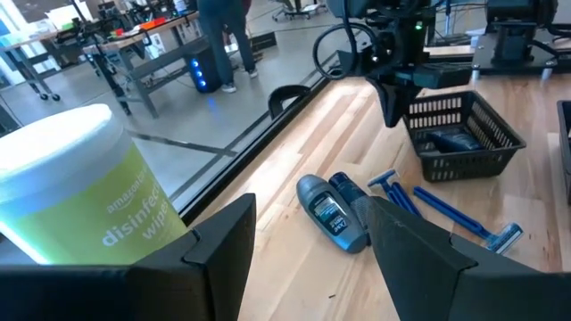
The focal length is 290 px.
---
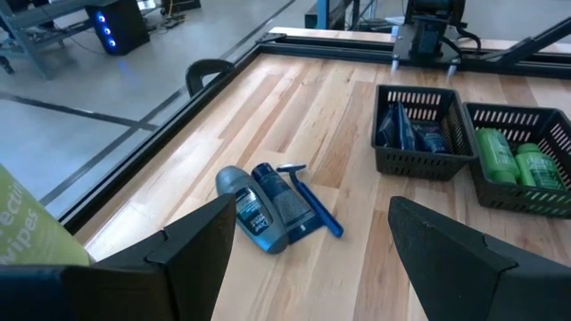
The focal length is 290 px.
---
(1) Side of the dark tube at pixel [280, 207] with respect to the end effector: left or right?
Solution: left
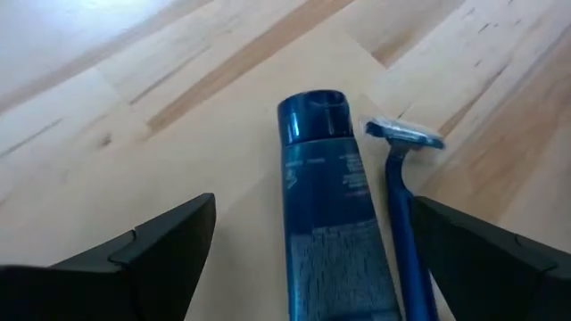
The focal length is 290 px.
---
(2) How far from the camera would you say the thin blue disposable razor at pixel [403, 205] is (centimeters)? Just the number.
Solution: 11.8
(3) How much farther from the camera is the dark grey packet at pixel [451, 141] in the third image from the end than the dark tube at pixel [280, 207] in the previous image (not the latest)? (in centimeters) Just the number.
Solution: 6.5
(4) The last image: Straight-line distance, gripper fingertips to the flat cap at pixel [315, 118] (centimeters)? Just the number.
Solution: 3.6
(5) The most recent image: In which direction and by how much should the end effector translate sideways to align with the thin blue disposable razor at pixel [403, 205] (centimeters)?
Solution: 3.8 right
